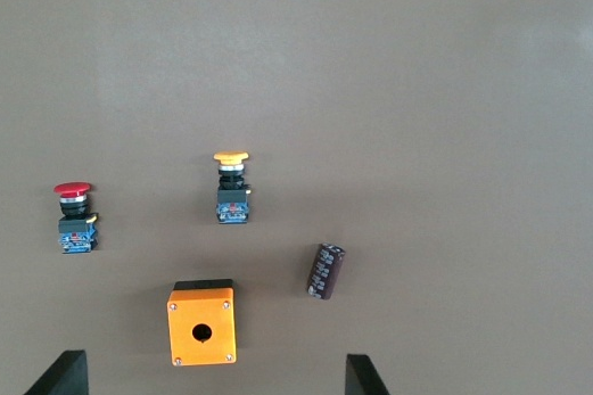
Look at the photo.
Prompt: Given that the capacitor seen at (328, 270) won't move, must the red button seen at (74, 216) go left or right to reach it?
Response: right

Prompt: Against the orange button seen at (232, 188), is the red button seen at (74, 216) positioned right or left in this shot?
Response: left

Prompt: To put the orange box seen at (202, 327) where the capacitor seen at (328, 270) is, should it go right or left in the photo?
Response: right

Prompt: Would the gripper's fingertips be past the orange box seen at (202, 327) after a 800 millimetres push forward?
Response: Yes.

Prompt: Ignoring left and right, is the orange box seen at (202, 327) up or down from the red button seen at (74, 216) in the picture?
Response: down

